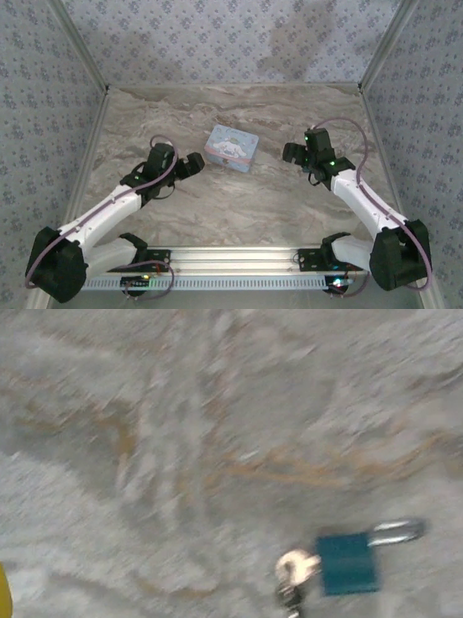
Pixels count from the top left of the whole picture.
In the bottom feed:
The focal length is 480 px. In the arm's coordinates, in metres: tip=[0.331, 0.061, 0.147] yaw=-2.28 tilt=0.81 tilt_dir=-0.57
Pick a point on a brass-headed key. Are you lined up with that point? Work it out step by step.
Brass-headed key: pixel (295, 571)
Where the gripper would land, going straight down: (289, 575)
Offset right in the picture ≈ 0.003 m
Offset up in the picture ≈ 0.001 m
Picture right, in the arm's axes = (cos(yaw), sin(yaw)) = (cos(-2.28), sin(-2.28)) = (-0.651, -0.759)
Picture up, in the arm's axes = (-sin(yaw), cos(yaw)) = (0.759, -0.651)
Move = offset right × picture right + offset up × picture up = 0.003 × (-0.651, -0.759) + 0.001 × (0.759, -0.651) = (-0.001, -0.003) m
Target = tip + move = (0.331, 0.061) + (-0.001, -0.003) = (0.330, 0.058) m
Length of the move = √((-0.001)² + (-0.003)²) = 0.003 m
Lined up (within 0.02 m)? 0.003 < 0.02, so yes
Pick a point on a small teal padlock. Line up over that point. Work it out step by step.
Small teal padlock: pixel (348, 561)
Where the gripper would land, going straight down: (289, 575)
Offset right in the picture ≈ 0.026 m
Offset up in the picture ≈ 0.005 m
Picture right, in the arm's axes = (cos(yaw), sin(yaw)) = (cos(-2.28), sin(-2.28)) = (-0.651, -0.759)
Picture up, in the arm's axes = (-sin(yaw), cos(yaw)) = (0.759, -0.651)
Move = offset right × picture right + offset up × picture up = 0.026 × (-0.651, -0.759) + 0.005 × (0.759, -0.651) = (-0.013, -0.023) m
Target = tip + move = (0.331, 0.061) + (-0.013, -0.023) = (0.318, 0.038) m
Length of the move = √((-0.013)² + (-0.023)²) = 0.026 m
Already lined up (within 0.02 m)? 0.026 ≥ 0.02, so no
